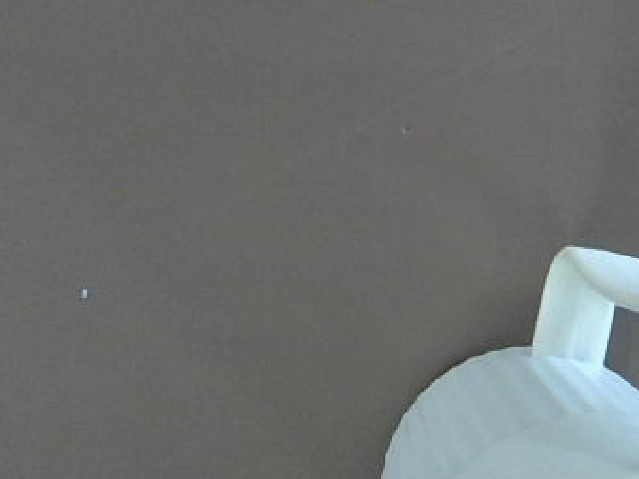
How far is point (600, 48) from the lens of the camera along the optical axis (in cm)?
21.7

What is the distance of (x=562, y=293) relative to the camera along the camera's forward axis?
8.47 inches

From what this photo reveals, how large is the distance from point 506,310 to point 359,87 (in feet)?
0.227

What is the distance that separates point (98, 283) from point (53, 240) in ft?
0.051

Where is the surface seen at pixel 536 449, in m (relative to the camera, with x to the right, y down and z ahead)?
(0.042, 0.040, 0.171)

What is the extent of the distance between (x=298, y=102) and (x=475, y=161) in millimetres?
48

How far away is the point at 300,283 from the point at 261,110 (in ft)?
0.149

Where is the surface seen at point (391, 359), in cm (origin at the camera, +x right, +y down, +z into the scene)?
(1.9, 3.1, 23.0)

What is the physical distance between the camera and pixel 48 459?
23.3 cm

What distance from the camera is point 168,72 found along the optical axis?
21.8cm

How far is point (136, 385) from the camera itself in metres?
0.231

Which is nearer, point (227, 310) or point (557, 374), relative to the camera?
point (557, 374)

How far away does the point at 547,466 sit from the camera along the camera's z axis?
6.39 inches

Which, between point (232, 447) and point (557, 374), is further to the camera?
point (232, 447)

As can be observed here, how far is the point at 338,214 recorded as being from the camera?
224mm

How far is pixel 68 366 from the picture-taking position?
0.753ft

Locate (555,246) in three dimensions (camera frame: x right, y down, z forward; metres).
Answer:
(0.061, 0.002, 0.226)

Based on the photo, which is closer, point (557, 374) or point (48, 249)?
point (557, 374)

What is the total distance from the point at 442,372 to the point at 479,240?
36mm

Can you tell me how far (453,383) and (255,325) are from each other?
52 mm

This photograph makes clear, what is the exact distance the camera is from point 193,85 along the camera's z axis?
218mm
